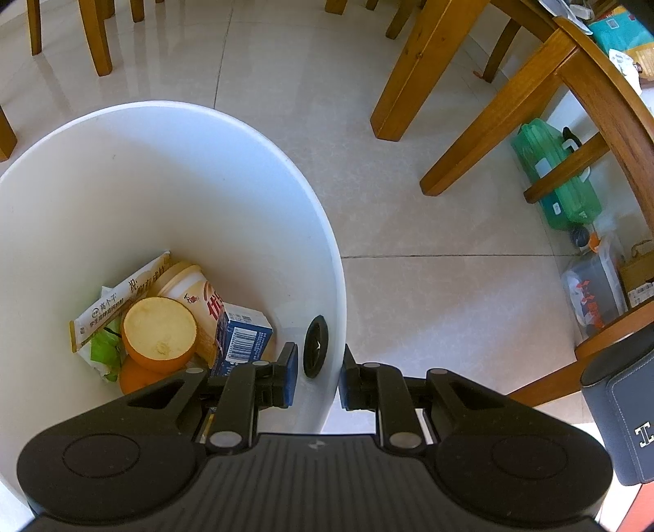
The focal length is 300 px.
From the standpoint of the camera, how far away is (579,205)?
2.532 ft

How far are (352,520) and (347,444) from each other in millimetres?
22

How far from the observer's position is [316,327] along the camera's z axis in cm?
13.0

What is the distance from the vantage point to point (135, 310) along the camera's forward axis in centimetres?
24.5

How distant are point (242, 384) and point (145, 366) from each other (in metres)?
0.22

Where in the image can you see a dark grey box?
(626, 413)

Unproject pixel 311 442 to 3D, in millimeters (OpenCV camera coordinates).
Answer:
(-4, 35, 61)

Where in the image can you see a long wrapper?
(123,295)

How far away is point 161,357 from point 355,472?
0.24 metres

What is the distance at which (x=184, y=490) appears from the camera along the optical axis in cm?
4.2

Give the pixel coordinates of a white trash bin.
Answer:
(262, 197)

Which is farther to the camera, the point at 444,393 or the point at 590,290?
the point at 590,290

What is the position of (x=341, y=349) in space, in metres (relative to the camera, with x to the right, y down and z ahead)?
(0.004, 0.025, 0.117)

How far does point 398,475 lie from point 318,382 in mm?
76

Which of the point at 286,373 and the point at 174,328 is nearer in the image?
the point at 286,373

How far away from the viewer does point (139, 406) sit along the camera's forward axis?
6.8 centimetres

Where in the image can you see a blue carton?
[243, 340]

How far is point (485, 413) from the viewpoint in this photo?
0.07m

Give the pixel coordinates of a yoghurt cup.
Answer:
(192, 287)

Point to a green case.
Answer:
(578, 198)

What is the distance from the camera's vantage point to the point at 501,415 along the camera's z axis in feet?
0.21

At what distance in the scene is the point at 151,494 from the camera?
0.125 ft

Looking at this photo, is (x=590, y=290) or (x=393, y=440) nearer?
(x=393, y=440)
